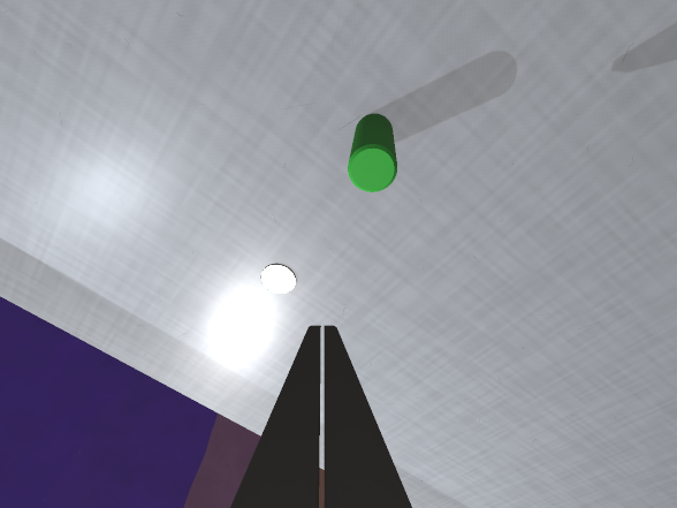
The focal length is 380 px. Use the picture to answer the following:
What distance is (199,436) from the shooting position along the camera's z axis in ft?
1.844

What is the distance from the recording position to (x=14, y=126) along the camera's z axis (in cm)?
23.7

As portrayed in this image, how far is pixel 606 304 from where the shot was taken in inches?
10.52

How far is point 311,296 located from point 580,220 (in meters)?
0.183

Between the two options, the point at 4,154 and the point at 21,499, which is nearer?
the point at 4,154

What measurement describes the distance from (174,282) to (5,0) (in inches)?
7.34

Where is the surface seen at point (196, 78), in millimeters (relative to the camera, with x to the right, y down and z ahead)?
(-79, -97, 214)

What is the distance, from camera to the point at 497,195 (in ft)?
0.767

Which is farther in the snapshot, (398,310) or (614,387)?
(614,387)

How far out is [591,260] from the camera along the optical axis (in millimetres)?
251

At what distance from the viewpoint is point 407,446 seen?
37.0 centimetres

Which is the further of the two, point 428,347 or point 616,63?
point 428,347

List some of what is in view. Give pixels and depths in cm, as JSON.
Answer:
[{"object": "cylinder", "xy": [373, 154], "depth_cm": 16.2}, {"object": "coin", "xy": [279, 278], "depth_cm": 27.7}]

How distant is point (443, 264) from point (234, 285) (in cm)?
15.2

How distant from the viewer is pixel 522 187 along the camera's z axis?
23.0 centimetres

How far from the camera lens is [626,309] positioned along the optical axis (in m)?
0.268

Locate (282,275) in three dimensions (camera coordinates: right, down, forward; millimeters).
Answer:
(-41, 16, 276)

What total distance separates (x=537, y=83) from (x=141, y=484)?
1.910ft
